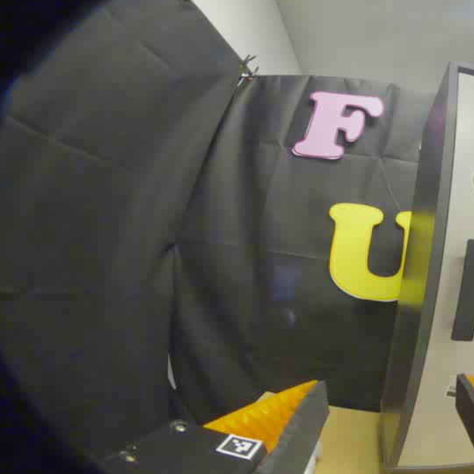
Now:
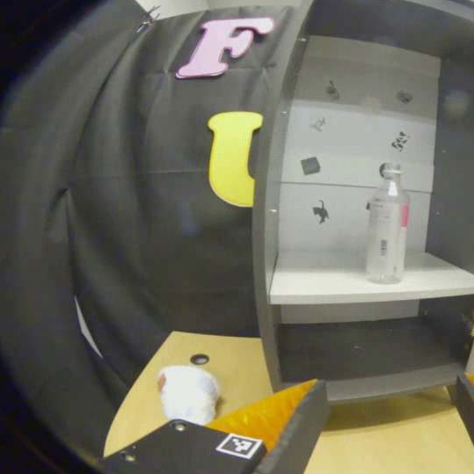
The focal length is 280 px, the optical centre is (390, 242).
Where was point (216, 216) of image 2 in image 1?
[337, 304]
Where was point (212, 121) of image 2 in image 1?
[333, 210]
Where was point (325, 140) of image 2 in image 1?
hidden
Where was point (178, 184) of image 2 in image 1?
[298, 267]
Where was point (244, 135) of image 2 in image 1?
[365, 230]
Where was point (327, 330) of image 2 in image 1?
hidden
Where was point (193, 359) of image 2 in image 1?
hidden
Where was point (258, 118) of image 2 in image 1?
[378, 214]
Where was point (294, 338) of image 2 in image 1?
hidden
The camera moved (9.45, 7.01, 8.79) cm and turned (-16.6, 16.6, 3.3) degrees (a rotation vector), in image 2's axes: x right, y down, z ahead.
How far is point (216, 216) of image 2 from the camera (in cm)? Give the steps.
In image 1: (337, 304)
Lens distortion: too large to triangulate
Depth ~ 67.6 cm
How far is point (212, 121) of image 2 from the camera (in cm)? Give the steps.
In image 1: (333, 210)
Lens distortion: too large to triangulate
Depth ~ 61.9 cm
